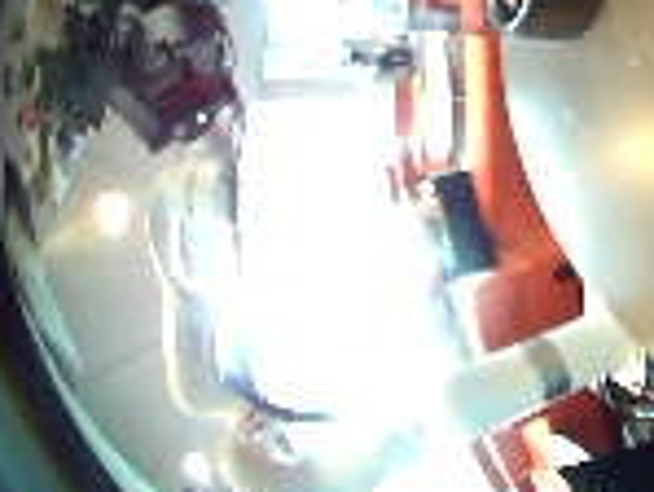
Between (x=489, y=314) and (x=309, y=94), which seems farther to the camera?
(x=309, y=94)

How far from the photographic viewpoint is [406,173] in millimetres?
3964

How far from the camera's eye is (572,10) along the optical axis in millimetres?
197

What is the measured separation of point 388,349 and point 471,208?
3.75 metres

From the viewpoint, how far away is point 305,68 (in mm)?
4598

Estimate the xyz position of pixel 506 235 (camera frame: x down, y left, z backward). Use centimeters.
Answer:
(-1.2, -57.0, -103.9)

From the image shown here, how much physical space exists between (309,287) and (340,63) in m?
2.89

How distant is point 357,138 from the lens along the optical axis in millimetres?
4730

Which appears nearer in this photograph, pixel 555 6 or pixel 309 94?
pixel 555 6

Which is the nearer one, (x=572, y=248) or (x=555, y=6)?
(x=555, y=6)

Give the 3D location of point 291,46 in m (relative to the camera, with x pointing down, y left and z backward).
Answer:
(-2.469, 0.735, -4.467)

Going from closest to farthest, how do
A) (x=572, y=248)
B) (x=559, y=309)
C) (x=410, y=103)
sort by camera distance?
(x=572, y=248) → (x=559, y=309) → (x=410, y=103)

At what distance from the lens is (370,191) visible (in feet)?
15.65

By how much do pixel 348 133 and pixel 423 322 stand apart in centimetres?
262.1

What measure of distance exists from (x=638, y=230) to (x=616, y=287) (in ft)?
0.30

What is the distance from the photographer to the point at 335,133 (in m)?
4.76

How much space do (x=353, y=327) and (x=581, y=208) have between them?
4.46m

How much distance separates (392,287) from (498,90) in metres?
3.85

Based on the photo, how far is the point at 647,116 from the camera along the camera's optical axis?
169mm

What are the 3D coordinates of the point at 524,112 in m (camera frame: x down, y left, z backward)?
(-0.191, -0.272, -0.410)

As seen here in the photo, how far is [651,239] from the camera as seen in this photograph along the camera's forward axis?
0.21 metres

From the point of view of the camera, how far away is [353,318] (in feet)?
15.29

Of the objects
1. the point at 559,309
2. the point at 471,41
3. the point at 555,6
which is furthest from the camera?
the point at 559,309
